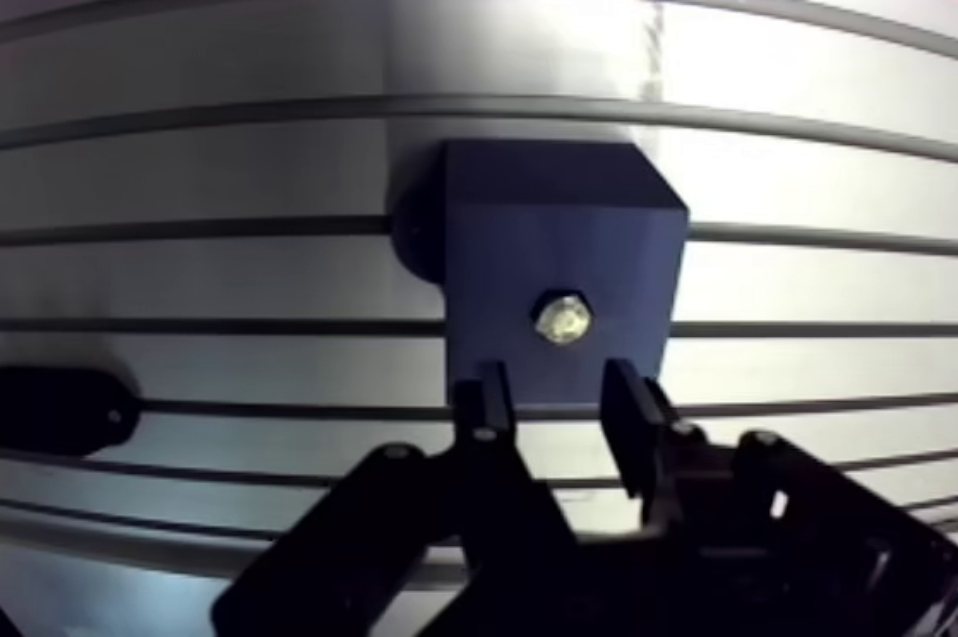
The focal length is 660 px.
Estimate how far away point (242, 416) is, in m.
0.33
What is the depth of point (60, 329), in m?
0.30
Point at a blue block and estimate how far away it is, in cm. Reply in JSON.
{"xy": [549, 208], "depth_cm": 18.9}
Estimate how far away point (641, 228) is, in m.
0.19
